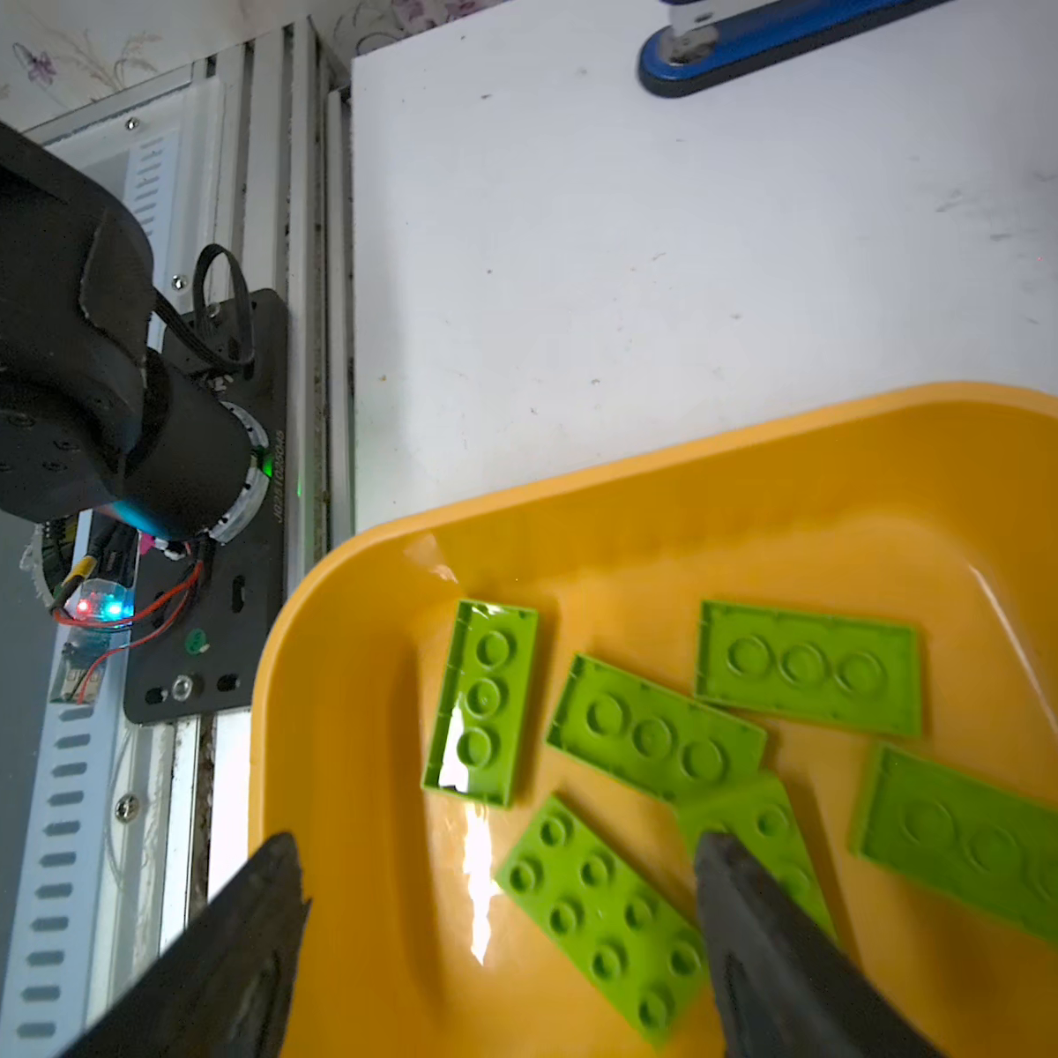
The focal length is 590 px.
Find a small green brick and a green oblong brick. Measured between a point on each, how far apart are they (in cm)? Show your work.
Small green brick: at (620, 931), depth ≈ 17.9 cm
Green oblong brick: at (996, 850), depth ≈ 16.4 cm
Difference in the image plane ≈ 10.6 cm
Depth difference = 17.9 − 16.4 = 1.5 cm
Distance = √(difference in the image plane² + depth difference²) = √(10.6² + 1.5²) = 10.7 cm
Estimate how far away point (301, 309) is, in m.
0.32
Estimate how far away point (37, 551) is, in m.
0.30
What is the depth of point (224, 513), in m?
0.26
